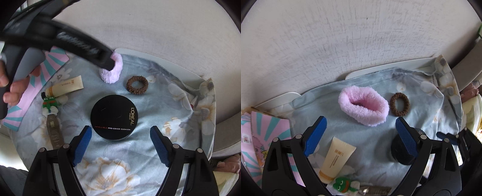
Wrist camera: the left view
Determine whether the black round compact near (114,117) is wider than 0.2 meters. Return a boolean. false
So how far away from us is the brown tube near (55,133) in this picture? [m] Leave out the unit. 0.137
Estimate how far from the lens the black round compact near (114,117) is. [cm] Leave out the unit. 13.7
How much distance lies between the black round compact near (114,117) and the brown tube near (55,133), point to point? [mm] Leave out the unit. 122
